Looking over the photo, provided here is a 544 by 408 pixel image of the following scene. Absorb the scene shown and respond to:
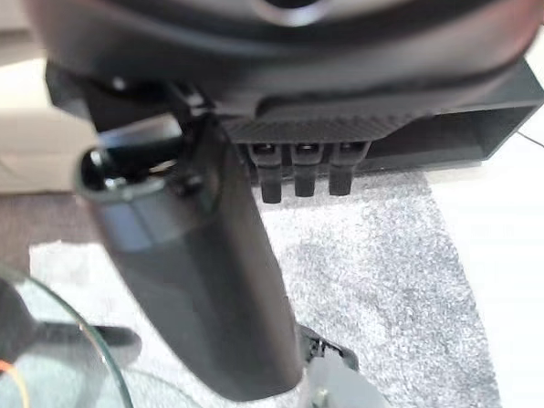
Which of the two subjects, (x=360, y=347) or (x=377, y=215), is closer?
(x=360, y=347)

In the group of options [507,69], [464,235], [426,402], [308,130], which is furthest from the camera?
[464,235]

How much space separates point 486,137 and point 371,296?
1.395 feet

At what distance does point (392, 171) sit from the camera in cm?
66.3

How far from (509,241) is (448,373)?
30.5 centimetres

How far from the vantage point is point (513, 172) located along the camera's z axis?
24.78 inches

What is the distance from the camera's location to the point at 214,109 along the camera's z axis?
0.203 ft

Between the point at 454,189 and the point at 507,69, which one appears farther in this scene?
the point at 454,189

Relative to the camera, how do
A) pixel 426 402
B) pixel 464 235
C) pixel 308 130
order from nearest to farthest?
1. pixel 308 130
2. pixel 426 402
3. pixel 464 235

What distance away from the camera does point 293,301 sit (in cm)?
56.3

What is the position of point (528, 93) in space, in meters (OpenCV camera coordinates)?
(0.435, -0.187, 0.465)

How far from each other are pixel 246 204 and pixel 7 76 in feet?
2.13

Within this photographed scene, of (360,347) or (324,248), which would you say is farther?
(324,248)

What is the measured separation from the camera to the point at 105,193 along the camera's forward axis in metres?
0.06

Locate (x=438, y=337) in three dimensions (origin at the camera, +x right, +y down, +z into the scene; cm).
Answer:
(31.3, 25.1, 49.8)

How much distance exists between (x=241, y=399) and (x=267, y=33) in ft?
0.34

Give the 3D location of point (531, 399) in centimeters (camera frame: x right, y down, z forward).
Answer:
(44.4, 33.3, 43.3)

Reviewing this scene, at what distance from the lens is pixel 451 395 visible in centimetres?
45.4

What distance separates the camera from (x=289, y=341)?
0.10 m

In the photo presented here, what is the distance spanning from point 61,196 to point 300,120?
87.3 centimetres

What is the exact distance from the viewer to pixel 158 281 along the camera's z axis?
63mm

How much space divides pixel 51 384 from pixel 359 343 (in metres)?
0.47

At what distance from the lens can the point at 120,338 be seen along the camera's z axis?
1.751 feet
